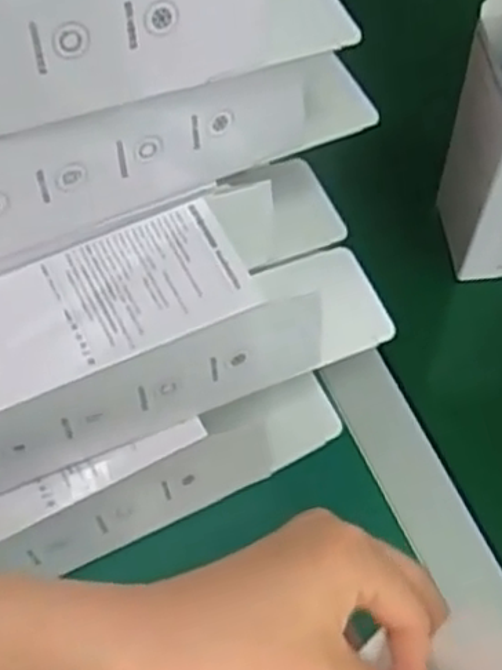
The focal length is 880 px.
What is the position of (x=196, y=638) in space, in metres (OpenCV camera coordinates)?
(-0.018, 0.098, 0.280)

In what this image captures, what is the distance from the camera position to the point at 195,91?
422mm

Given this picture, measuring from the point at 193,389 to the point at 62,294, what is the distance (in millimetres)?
81

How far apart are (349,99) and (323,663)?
0.309 m

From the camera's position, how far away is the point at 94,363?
1.379 ft

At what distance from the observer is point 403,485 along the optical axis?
578 mm

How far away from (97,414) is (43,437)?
0.028 m

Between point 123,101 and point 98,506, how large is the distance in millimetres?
210

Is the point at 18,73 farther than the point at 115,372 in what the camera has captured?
No

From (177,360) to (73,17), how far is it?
159mm

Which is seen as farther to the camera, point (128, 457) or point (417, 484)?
point (417, 484)

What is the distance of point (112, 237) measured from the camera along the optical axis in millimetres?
458

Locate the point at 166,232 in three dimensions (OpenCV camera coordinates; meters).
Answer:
(-0.043, -0.052, 0.459)

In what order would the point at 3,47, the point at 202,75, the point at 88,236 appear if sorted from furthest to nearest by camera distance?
the point at 88,236 > the point at 202,75 > the point at 3,47

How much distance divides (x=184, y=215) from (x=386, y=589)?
0.241 meters

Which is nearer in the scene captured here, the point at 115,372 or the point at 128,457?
the point at 115,372

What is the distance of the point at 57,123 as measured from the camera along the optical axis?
398 millimetres

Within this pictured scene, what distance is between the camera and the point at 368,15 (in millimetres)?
1306

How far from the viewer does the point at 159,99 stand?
417 millimetres

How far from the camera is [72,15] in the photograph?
36.8 cm

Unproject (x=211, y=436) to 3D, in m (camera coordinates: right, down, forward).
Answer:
(-0.022, 0.057, 0.497)

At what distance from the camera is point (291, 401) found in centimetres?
51.7

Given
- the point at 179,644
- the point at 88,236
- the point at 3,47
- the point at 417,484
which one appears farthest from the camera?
the point at 417,484
